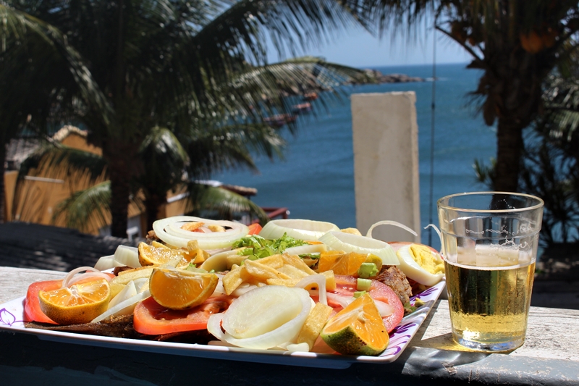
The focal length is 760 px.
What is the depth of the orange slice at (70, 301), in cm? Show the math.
Opposite edges: (41, 310), (110, 296)
Real span ~ 4.8 cm
Apparent span = sqrt((110 - 41)**2 + (310 - 296)**2) = 70 px
Distance = focal length * real span / apparent span = 760 * 4.8 / 70 = 52.1 cm
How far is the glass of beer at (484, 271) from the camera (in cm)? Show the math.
Opposite edges: (492, 191), (485, 350)
Real span ~ 10.0 cm
Apparent span = sqrt((492 - 485)**2 + (350 - 191)**2) = 159 px
Distance = focal length * real span / apparent span = 760 * 10.0 / 159 = 47.8 cm
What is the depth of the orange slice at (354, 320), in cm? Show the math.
Opposite edges: (324, 341), (374, 301)
Real span ~ 3.6 cm
Apparent span = sqrt((374 - 324)**2 + (341 - 301)**2) = 64 px
Distance = focal length * real span / apparent span = 760 * 3.6 / 64 = 42.8 cm
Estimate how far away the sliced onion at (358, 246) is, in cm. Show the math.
Opposite edges: (318, 239), (399, 262)
Real span ~ 6.4 cm
Apparent span = sqrt((399 - 318)**2 + (262 - 239)**2) = 84 px
Distance = focal length * real span / apparent span = 760 * 6.4 / 84 = 57.9 cm
